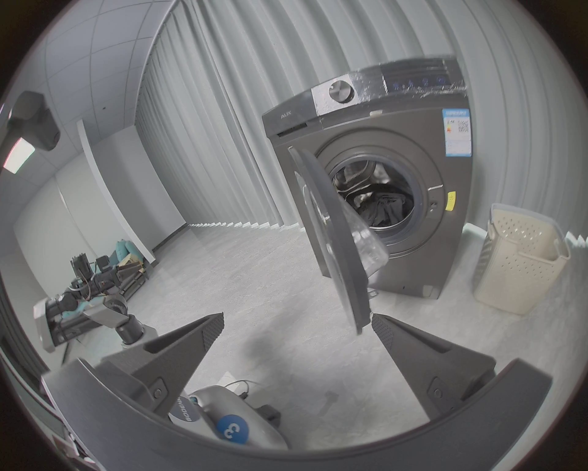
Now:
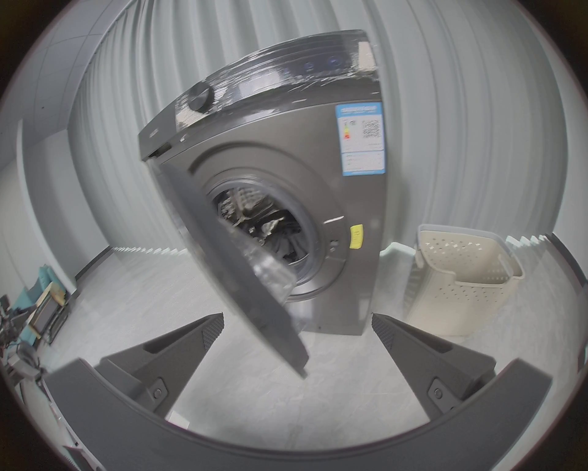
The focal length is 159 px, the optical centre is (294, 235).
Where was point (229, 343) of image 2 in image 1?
[318, 299]
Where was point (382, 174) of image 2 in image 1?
[469, 156]
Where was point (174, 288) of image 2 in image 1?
[260, 254]
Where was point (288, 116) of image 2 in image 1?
[410, 113]
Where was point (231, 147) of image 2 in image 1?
[365, 130]
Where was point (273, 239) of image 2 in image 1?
[371, 207]
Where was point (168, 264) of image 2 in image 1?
[251, 235]
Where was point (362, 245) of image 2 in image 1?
[454, 208]
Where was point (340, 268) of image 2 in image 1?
[435, 227]
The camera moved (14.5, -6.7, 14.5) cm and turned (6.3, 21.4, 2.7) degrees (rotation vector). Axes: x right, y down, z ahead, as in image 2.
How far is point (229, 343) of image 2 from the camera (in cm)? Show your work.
In image 1: (318, 299)
Lens distortion: too large to triangulate
Depth by eye: about 59.8 cm
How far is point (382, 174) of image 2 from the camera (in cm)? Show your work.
In image 1: (469, 156)
Lens distortion: too large to triangulate
Depth by eye: about 22.7 cm
